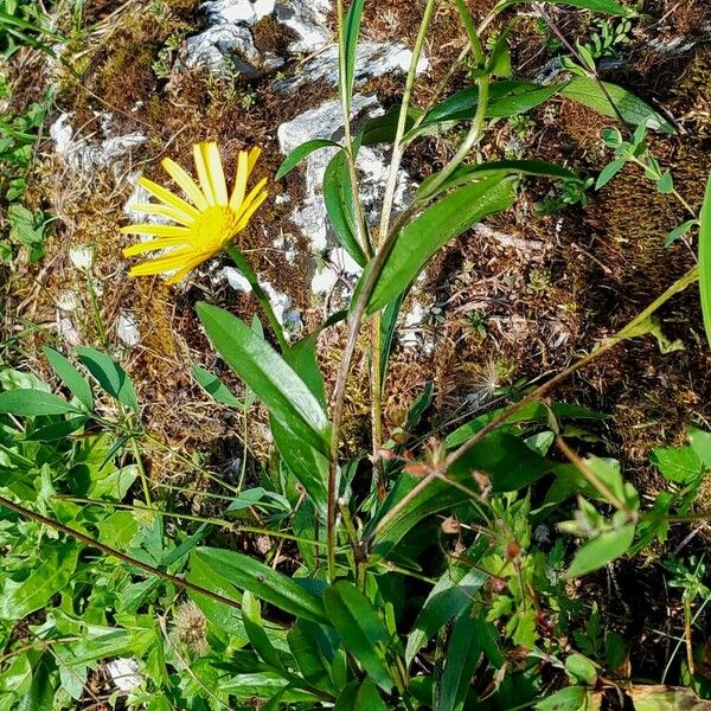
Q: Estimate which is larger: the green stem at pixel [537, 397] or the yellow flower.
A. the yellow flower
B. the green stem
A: B
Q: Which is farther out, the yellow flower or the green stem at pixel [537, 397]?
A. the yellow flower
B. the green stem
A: A
